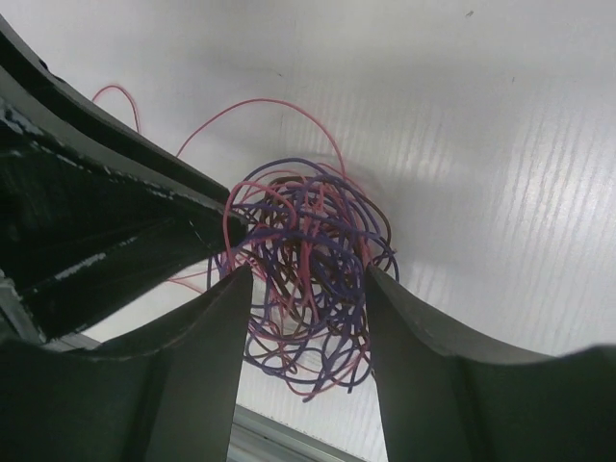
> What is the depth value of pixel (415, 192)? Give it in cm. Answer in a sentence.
Seen from the camera, pixel (415, 192) lies at a depth of 20.5 centimetres.
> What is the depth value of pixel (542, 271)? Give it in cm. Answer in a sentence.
Seen from the camera, pixel (542, 271) lies at a depth of 19.0 centimetres.
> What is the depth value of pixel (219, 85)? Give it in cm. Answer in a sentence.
Seen from the camera, pixel (219, 85) lies at a depth of 23.5 centimetres.
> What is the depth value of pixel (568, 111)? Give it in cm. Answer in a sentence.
Seen from the camera, pixel (568, 111) lies at a depth of 17.6 centimetres.
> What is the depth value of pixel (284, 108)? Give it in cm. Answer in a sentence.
Seen from the camera, pixel (284, 108) lies at a depth of 22.3 centimetres.
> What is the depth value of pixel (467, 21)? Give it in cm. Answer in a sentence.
Seen from the camera, pixel (467, 21) lies at a depth of 18.5 centimetres.
